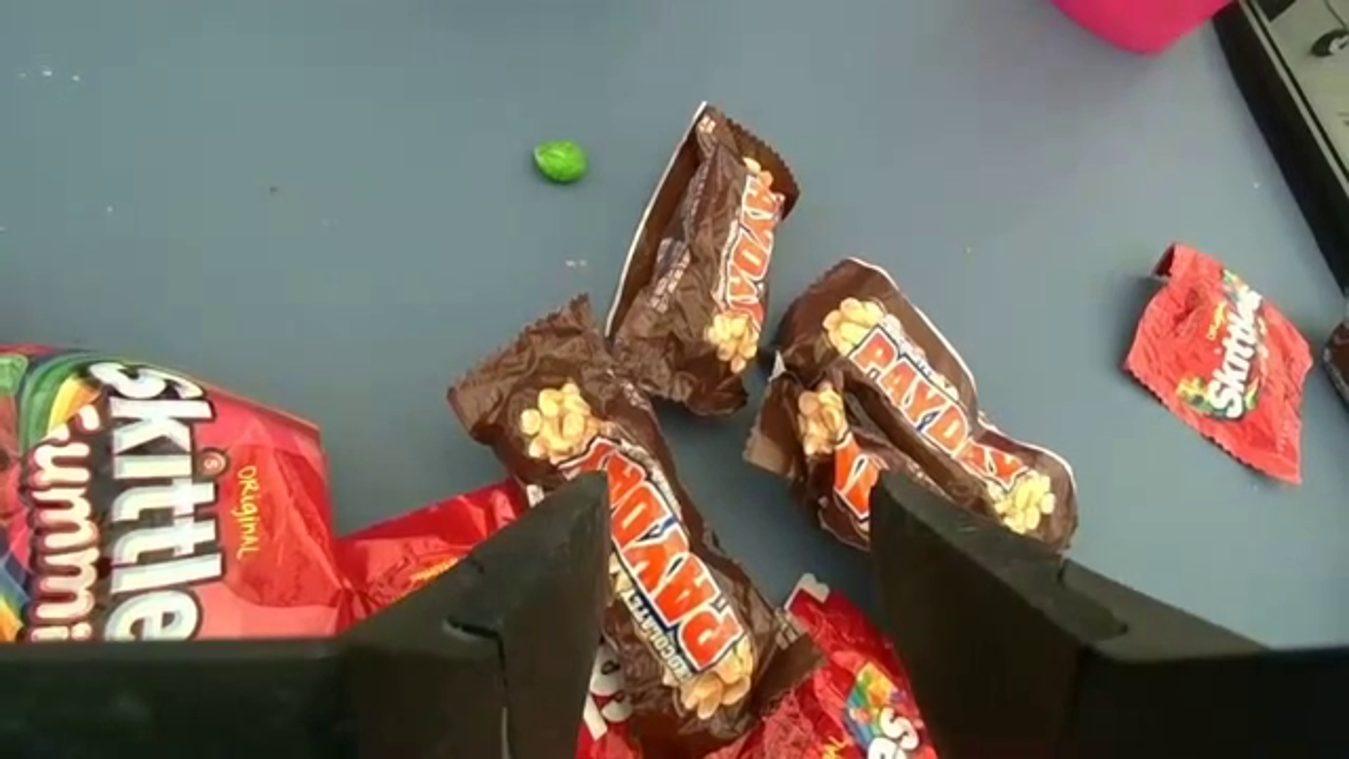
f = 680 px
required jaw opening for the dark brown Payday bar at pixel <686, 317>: 1.5 inches
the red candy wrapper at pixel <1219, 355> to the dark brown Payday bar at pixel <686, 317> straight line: 8.5 inches
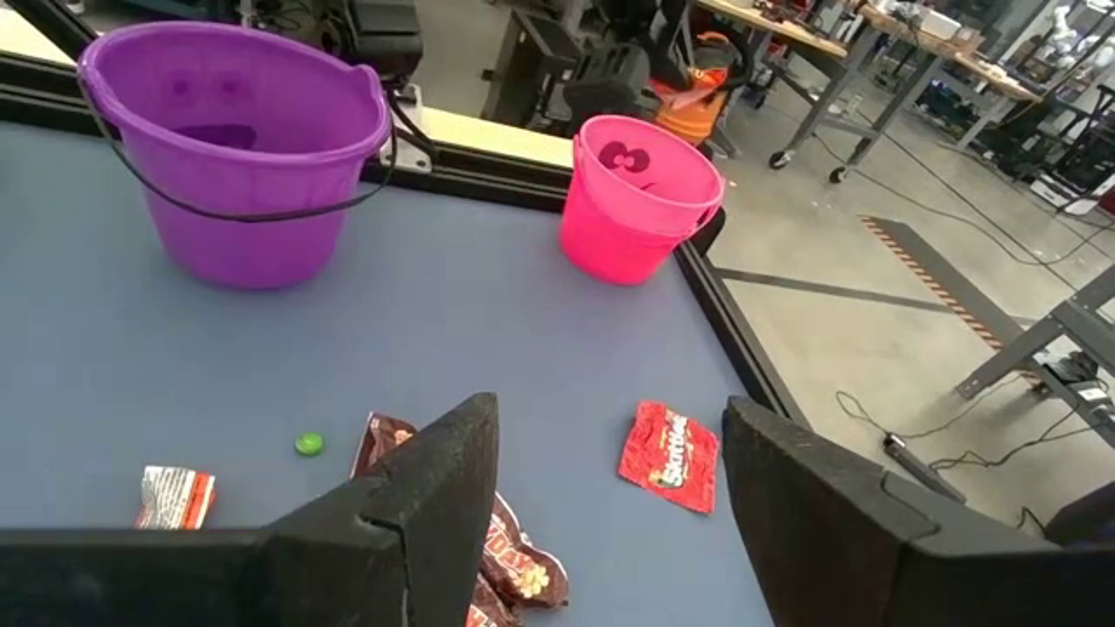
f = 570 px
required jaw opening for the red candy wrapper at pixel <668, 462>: 2.8 inches
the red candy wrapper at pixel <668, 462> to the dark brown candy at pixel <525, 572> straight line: 5.9 inches
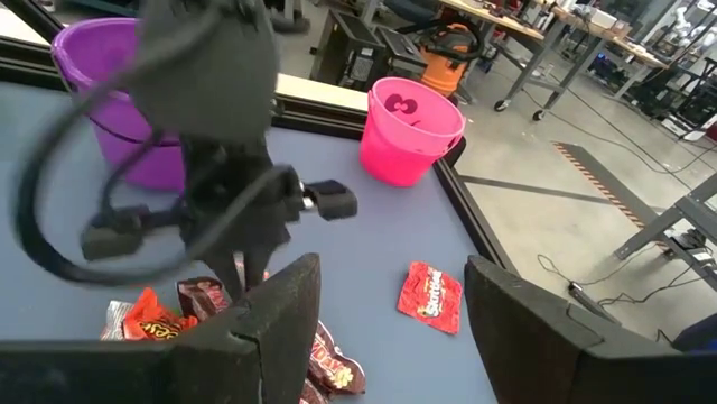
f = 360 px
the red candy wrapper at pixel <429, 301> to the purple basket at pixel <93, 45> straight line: 17.1 inches
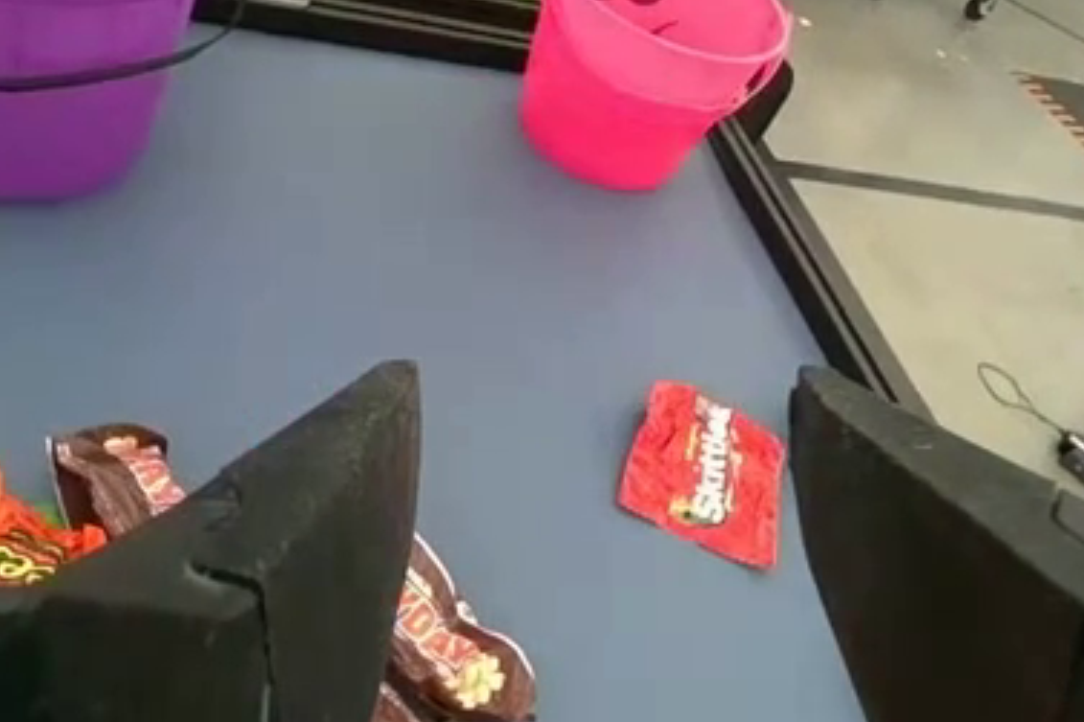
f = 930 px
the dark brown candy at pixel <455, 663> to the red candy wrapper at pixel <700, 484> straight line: 6.0 inches
